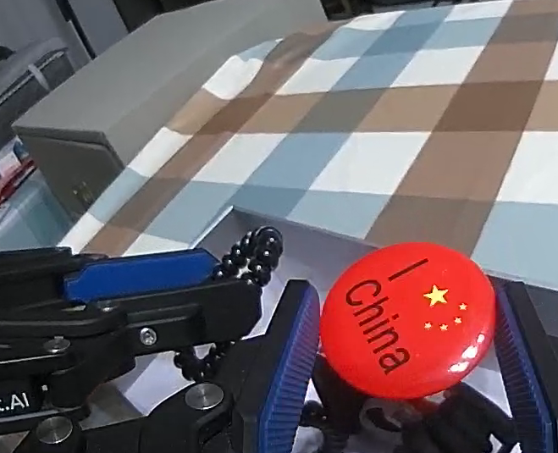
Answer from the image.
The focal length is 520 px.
Q: How far is the point at (x=135, y=230) from me, looking through this camera? No need to be exact.
A: It's about 40 cm away.
Q: What's the range from the camera to the point at (x=201, y=102)? No need to be exact.
A: I'd estimate 54 cm.
Q: How far away does the round red badge @ (x=407, y=322) sit from the point where this was shot? No need to be exact.
A: Depth: 11 cm.
